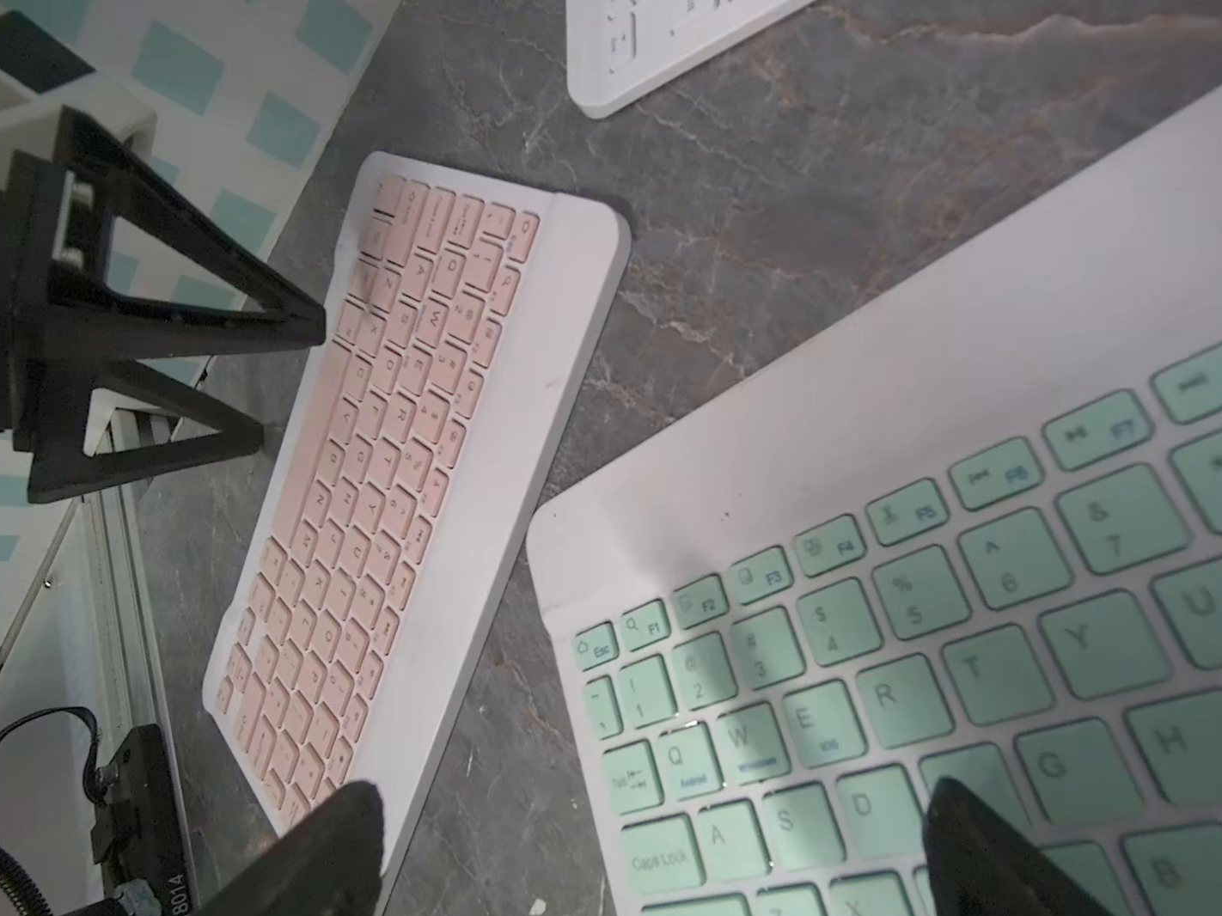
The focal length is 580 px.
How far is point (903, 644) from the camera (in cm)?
11.8
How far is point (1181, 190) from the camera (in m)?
0.101
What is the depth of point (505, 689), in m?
0.177
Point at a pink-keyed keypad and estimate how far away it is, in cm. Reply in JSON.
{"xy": [394, 402], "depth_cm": 21.3}
